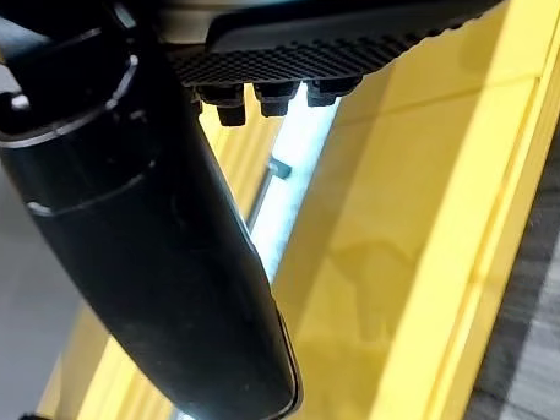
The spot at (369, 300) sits 55.8 centimeters from the camera.
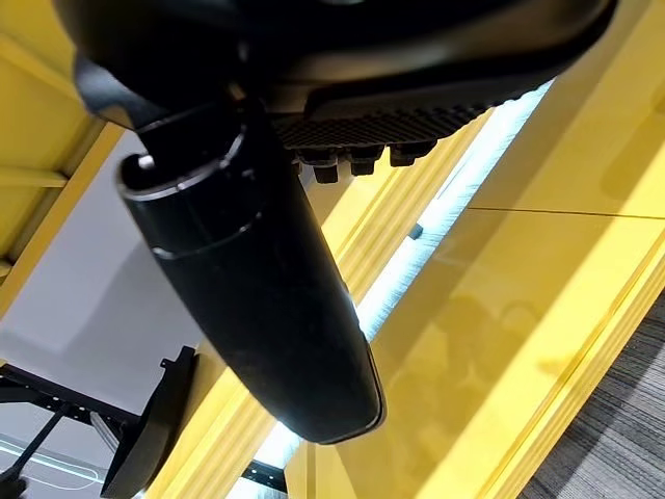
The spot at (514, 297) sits 51.1 centimeters from the camera.
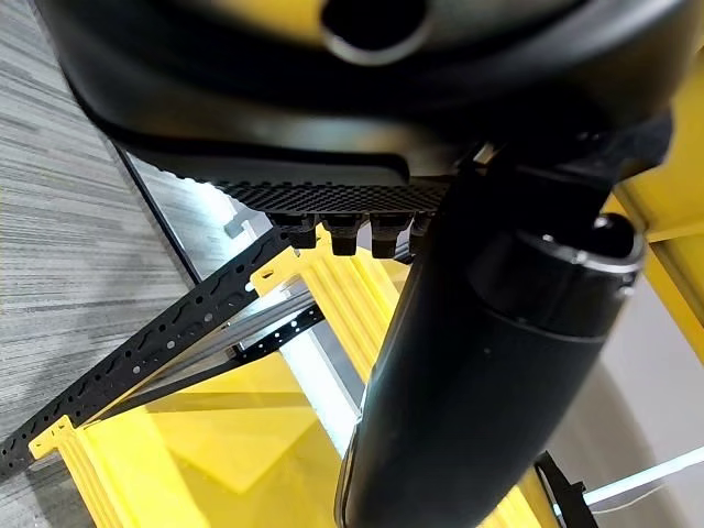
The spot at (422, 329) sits 6.3 centimeters from the camera.
